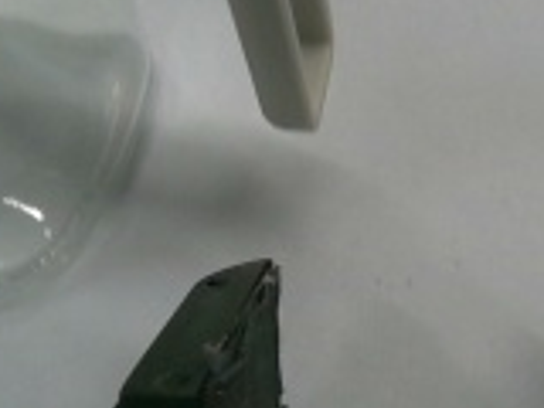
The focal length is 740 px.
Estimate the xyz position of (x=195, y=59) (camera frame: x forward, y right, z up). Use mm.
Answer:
(163, -15, 30)

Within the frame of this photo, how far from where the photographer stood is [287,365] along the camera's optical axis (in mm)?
120

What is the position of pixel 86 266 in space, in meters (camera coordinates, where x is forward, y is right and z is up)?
(0.136, -0.032, -0.011)

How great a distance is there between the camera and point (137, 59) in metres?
0.165

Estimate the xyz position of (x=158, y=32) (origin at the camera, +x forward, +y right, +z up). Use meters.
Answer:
(0.169, -0.023, 0.037)

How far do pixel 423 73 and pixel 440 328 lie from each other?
59 mm

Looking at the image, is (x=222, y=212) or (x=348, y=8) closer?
(x=222, y=212)

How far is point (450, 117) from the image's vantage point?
14.5 centimetres

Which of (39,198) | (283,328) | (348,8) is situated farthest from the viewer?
(348,8)

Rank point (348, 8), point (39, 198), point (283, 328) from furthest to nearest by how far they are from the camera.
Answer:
1. point (348, 8)
2. point (39, 198)
3. point (283, 328)

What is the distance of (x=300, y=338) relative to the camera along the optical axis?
12.2 cm

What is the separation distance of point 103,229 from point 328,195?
0.041 meters

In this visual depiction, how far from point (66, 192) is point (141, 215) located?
1.6 cm

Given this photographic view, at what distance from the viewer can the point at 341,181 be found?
13.9 cm

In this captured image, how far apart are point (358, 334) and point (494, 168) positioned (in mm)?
43

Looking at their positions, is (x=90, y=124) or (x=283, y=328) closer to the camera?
(x=283, y=328)

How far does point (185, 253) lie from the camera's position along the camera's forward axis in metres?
0.135

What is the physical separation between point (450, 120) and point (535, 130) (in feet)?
0.055

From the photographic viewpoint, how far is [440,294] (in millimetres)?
123

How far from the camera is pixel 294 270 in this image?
0.130 metres

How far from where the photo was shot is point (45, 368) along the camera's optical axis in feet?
0.413

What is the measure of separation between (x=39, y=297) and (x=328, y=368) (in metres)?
0.052
